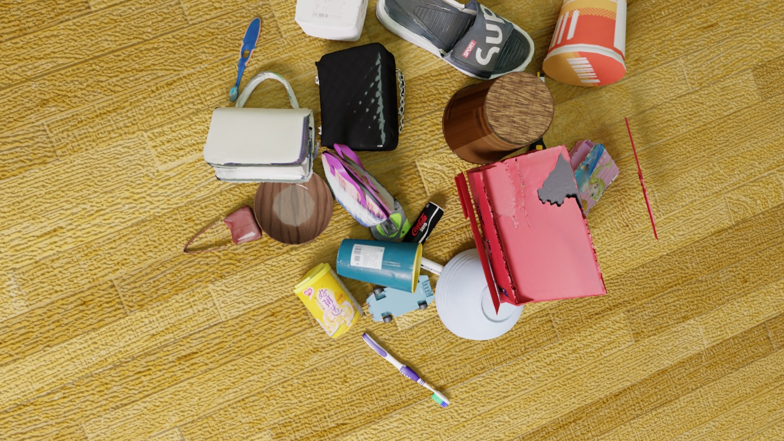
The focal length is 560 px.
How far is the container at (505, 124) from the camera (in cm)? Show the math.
Edge pixels: (444, 136), (553, 100)
Actual span parallel to the image plane ≈ 17.2 cm
Span in the image = √((553 - 444)² + (136 - 100)²) = 115 px
Depth = focal length × actual span / span in the image = 560 × 17.2 / 115 = 83.8 cm
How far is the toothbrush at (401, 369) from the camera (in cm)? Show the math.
Edge pixels: (362, 334), (448, 405)
Actual span parallel to the image plane ≈ 18.1 cm
Span in the image = √((448 - 362)² + (405 - 334)²) = 112 px
Depth = focal length × actual span / span in the image = 560 × 18.1 / 112 = 90.5 cm
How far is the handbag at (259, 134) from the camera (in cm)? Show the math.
Edge pixels: (204, 145), (316, 144)
Actual span parallel to the image plane ≈ 16.8 cm
Span in the image = √((316 - 204)² + (145 - 144)²) = 112 px
Depth = focal length × actual span / span in the image = 560 × 16.8 / 112 = 84.0 cm
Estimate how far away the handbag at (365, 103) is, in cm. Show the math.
Edge pixels: (360, 45), (360, 151)
Actual span parallel to the image plane ≈ 16.2 cm
Span in the image = 151 - 45 = 106 px
Depth = focal length × actual span / span in the image = 560 × 16.2 / 106 = 85.6 cm
